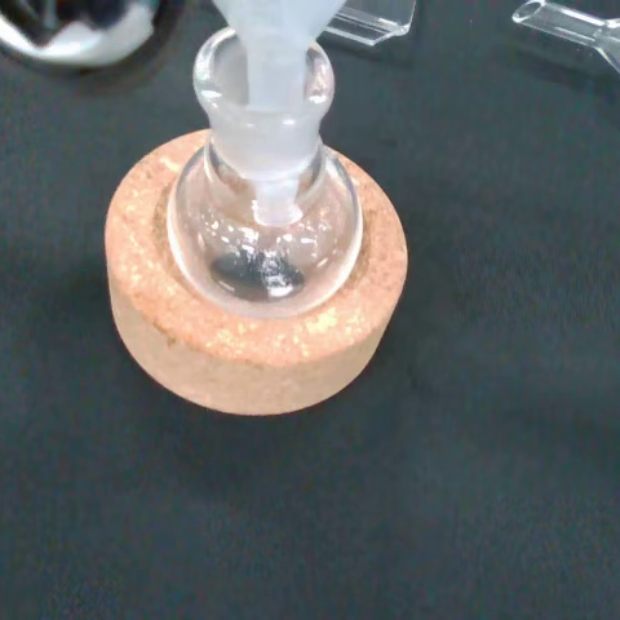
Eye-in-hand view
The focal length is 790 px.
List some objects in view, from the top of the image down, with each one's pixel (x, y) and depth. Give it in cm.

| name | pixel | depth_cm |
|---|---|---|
| round-bottom glass flask | [265, 221] | 18.4 |
| cork ring stand | [208, 355] | 18.4 |

